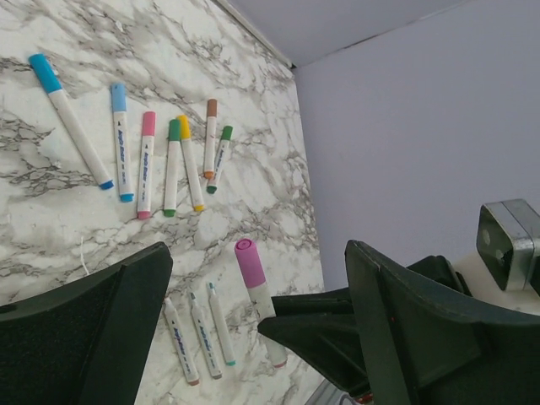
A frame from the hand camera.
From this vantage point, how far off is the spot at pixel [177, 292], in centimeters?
Approx. 37.5 centimeters.
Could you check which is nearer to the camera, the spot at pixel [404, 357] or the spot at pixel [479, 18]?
The spot at pixel [404, 357].
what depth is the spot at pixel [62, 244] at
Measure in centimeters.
Approx. 27.2 centimeters.
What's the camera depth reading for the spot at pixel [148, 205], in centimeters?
Approx. 34.2 centimeters.
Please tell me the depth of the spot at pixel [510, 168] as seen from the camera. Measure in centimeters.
Approx. 64.7 centimeters.
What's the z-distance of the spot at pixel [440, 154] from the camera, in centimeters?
Approx. 70.5 centimeters.
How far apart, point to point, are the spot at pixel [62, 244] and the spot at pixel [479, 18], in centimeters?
Approx. 84.1 centimeters.
